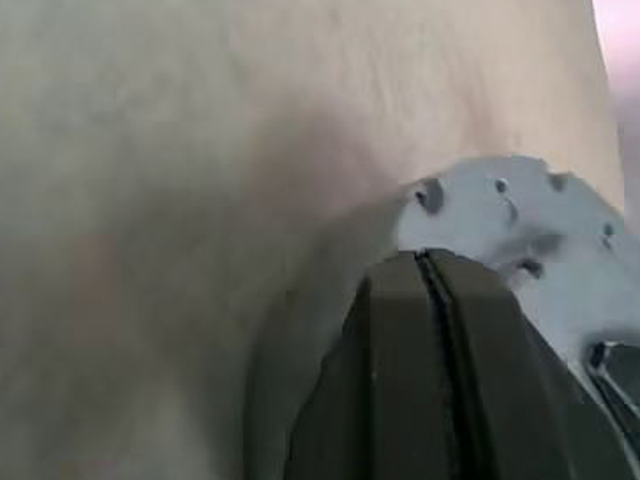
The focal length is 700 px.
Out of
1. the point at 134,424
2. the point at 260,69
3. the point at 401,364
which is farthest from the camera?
the point at 260,69

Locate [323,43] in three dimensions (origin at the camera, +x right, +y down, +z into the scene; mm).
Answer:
(1, -42, 145)

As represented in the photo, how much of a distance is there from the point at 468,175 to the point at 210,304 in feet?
0.181

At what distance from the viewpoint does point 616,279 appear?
0.475 feet

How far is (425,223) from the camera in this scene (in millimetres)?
122

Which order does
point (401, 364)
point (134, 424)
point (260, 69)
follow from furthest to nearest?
point (260, 69) > point (134, 424) > point (401, 364)

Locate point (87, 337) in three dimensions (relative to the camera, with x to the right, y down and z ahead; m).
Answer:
(-0.028, 0.012, 0.086)

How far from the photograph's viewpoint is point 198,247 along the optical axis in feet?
0.344

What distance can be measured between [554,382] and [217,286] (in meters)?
0.056

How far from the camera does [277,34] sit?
0.130m

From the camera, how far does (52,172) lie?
0.084m

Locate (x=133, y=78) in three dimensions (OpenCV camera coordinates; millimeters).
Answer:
(-26, -23, 97)

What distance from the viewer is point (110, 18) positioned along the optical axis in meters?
0.095

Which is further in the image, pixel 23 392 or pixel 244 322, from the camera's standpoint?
pixel 244 322

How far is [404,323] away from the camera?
0.239 ft

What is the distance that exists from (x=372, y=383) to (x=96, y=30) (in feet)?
0.198

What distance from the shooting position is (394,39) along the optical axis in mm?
181

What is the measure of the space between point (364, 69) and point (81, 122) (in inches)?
3.43

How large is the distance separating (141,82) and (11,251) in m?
0.032

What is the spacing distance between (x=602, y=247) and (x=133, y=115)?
10.1cm

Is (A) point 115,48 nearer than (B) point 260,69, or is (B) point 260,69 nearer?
(A) point 115,48

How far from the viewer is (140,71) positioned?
9.8cm

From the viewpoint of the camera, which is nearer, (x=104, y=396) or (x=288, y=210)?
(x=104, y=396)
